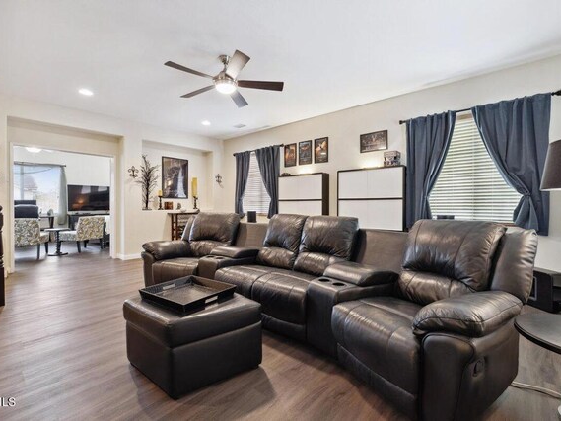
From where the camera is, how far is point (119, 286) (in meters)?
4.08

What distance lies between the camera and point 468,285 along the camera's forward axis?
69.7 inches

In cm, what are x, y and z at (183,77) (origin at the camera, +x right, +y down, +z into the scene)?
(-131, -182, 399)

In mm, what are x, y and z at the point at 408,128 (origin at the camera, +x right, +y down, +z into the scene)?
(1942, -1238, 4341)

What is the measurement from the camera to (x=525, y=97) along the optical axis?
3.36 metres

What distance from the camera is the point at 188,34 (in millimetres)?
2990

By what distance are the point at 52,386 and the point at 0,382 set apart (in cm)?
36

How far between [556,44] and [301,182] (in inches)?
154

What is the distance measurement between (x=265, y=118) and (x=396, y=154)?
2719 mm

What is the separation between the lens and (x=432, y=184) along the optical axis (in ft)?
13.5

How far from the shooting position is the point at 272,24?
9.24ft

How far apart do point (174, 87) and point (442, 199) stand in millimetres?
4269

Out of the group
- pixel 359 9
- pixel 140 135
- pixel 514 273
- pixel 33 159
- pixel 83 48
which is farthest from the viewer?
pixel 33 159

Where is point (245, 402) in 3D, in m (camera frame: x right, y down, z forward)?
(-0.20, 1.09, 1.64)

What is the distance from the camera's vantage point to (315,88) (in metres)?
4.34

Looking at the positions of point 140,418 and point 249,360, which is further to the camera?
point 249,360

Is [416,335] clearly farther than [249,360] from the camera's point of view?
No

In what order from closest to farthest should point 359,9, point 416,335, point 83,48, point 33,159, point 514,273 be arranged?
1. point 416,335
2. point 514,273
3. point 359,9
4. point 83,48
5. point 33,159

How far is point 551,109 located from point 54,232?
948 centimetres

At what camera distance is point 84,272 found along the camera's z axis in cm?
493

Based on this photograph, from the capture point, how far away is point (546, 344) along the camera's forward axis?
1.15 metres

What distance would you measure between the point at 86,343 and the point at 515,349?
9.87 feet
